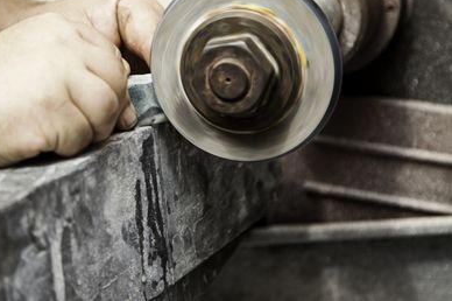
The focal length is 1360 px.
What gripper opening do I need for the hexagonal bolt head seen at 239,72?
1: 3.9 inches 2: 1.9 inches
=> 2
